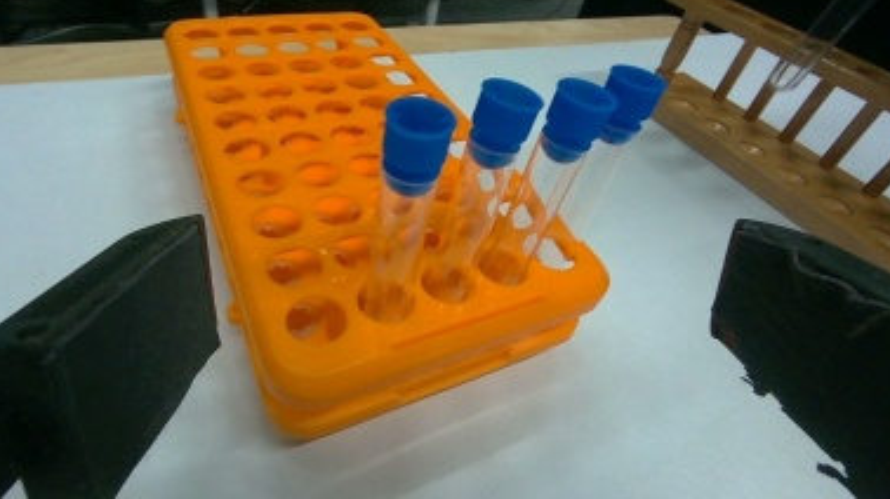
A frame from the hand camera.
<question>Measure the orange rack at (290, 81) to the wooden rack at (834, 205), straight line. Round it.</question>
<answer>13 inches</answer>
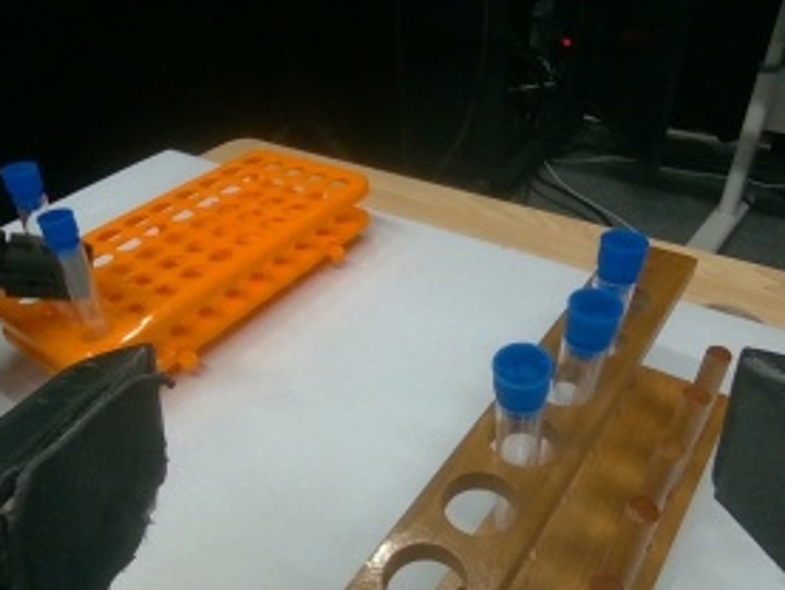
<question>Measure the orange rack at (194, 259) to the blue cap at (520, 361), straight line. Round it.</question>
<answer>10 inches</answer>
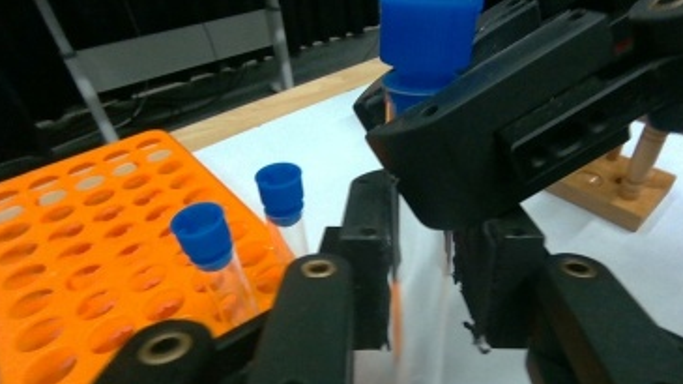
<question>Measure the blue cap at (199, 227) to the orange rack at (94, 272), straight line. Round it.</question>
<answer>5 inches</answer>
